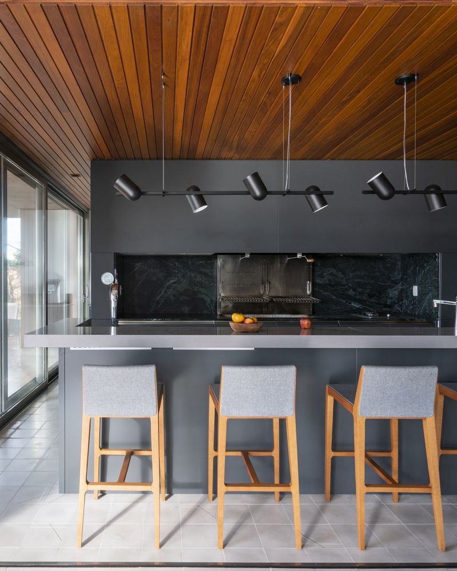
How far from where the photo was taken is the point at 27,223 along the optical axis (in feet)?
15.2

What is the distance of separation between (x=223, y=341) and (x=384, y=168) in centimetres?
297

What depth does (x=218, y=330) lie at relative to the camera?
2.60 meters

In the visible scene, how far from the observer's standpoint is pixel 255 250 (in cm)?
438

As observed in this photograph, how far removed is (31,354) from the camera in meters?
4.80

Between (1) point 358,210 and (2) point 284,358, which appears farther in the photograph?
(1) point 358,210

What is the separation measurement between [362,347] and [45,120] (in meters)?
2.90

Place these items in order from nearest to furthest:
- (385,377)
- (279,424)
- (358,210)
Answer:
1. (385,377)
2. (279,424)
3. (358,210)

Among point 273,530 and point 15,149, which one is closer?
point 273,530

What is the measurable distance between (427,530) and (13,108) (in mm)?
3855

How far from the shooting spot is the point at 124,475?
2.38 meters

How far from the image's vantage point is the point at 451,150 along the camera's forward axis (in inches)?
157

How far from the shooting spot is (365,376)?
7.07 feet

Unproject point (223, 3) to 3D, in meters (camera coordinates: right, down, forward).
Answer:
(-0.02, -1.24, 1.85)

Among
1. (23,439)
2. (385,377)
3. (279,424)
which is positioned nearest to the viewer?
(385,377)

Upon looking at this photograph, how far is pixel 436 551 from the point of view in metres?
2.15

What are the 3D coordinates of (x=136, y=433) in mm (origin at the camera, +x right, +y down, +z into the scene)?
(-591, 947, 2705)

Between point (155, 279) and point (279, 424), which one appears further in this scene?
point (155, 279)

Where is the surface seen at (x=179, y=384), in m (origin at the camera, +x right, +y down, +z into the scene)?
(-0.31, 0.64, 2.71)

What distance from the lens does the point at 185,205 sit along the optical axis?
4.36 m

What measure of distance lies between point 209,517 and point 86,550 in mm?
684

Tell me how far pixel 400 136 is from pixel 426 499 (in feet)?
9.11

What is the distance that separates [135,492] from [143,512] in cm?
25
